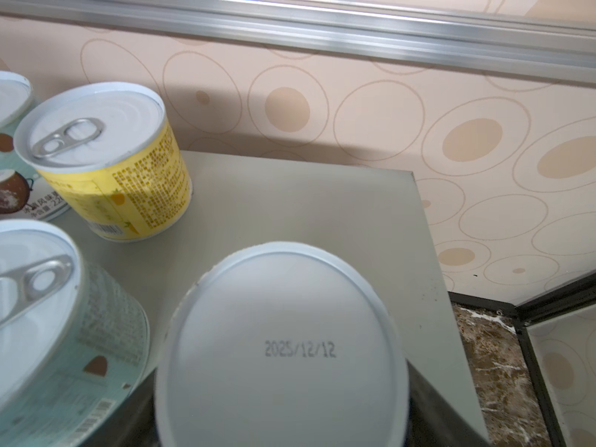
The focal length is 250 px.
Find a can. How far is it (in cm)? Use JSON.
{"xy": [96, 138], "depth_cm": 13.3}
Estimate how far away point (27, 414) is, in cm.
7.5
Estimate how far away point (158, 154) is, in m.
0.142
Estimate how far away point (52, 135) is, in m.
0.132
